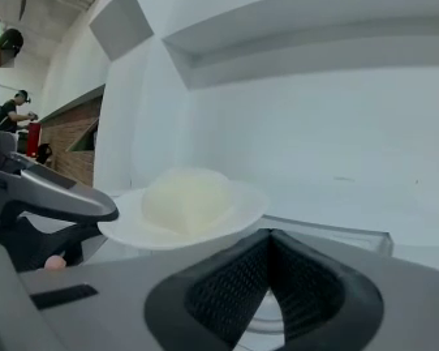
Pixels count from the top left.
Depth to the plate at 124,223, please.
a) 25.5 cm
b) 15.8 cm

b

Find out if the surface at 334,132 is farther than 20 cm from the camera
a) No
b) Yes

b

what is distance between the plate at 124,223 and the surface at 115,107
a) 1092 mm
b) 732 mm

b

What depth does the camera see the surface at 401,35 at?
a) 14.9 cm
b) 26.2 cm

b

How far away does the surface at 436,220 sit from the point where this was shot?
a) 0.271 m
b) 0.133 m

a

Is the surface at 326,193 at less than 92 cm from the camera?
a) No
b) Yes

b

